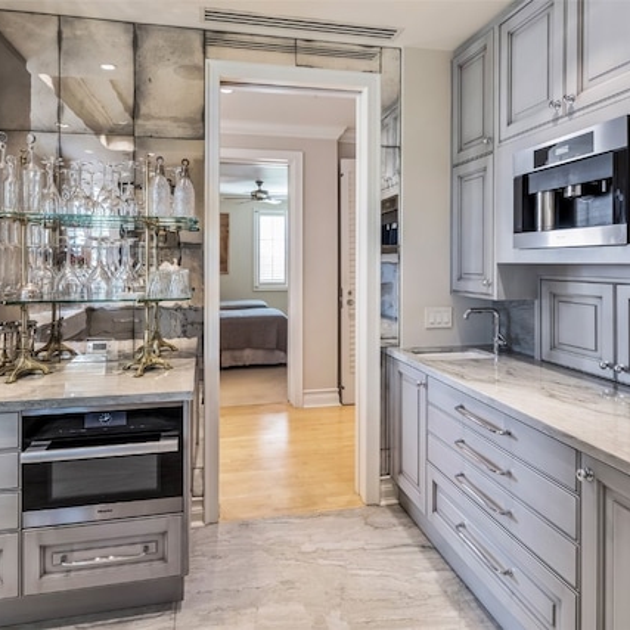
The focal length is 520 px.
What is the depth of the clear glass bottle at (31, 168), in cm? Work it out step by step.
Edge pixels: (32, 133), (31, 213)
Actual size ≈ 34.9 cm
Size in pixels = √((32 - 31)² + (213 - 133)²) = 80 px
Depth = focal length · actual size / size in pixels = 520 · 34.9 / 80 = 226.8 cm
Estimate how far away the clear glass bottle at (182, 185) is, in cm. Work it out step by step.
Edge pixels: (184, 158), (183, 218)
Actual size ≈ 28.5 cm
Size in pixels = √((184 - 183)² + (218 - 158)²) = 60 px
Depth = focal length · actual size / size in pixels = 520 · 28.5 / 60 = 247.0 cm
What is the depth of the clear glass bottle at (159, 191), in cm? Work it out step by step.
Edge pixels: (161, 156), (159, 217)
Actual size ≈ 29.0 cm
Size in pixels = √((161 - 159)² + (217 - 156)²) = 61 px
Depth = focal length · actual size / size in pixels = 520 · 29.0 / 61 = 247.2 cm
